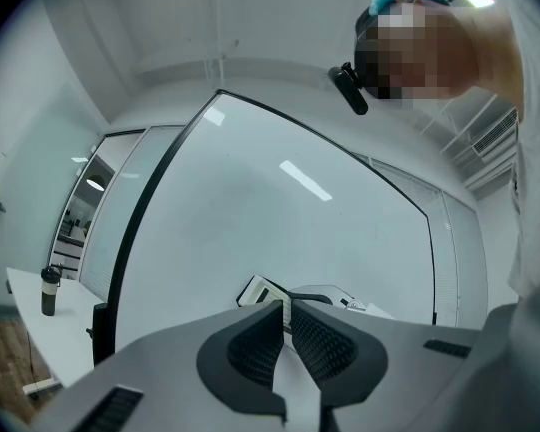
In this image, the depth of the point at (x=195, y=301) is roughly 8.1 in.
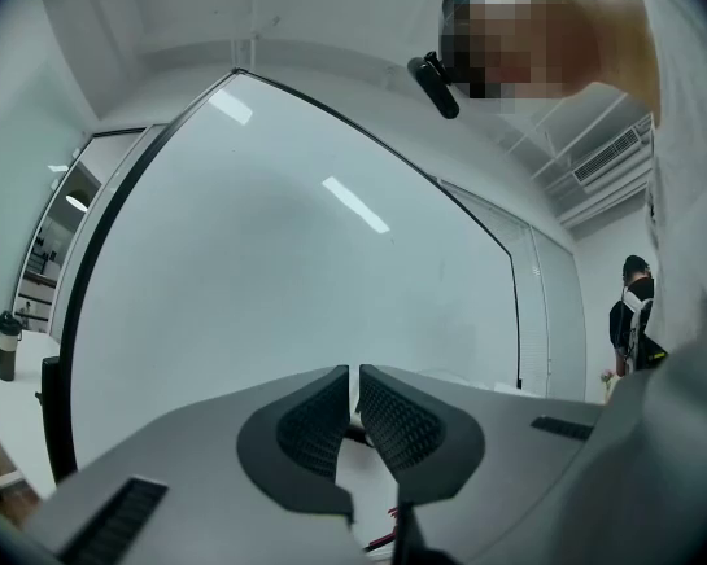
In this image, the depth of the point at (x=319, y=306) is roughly 10.2 in.
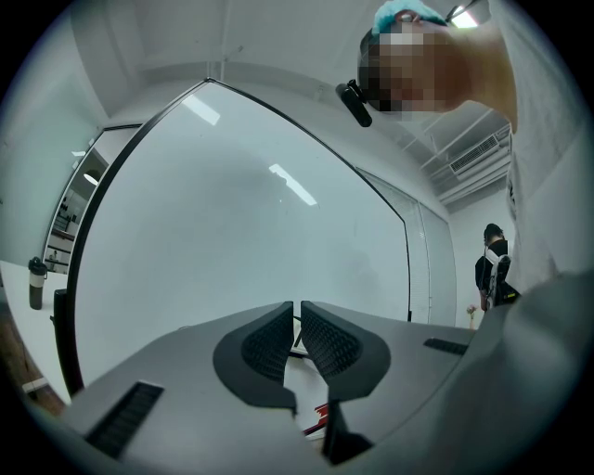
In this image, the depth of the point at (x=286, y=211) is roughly 11.0 in.
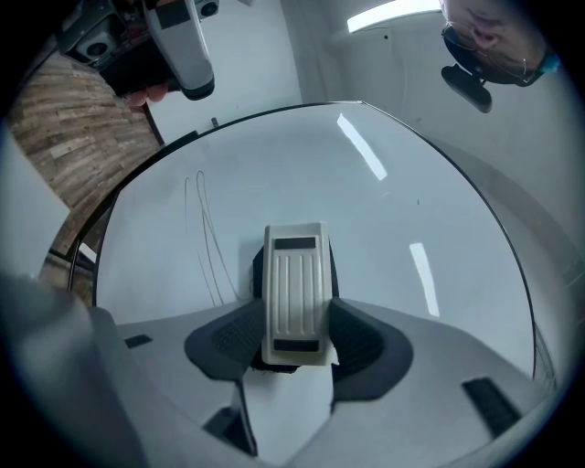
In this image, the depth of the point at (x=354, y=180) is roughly 6.8 in.
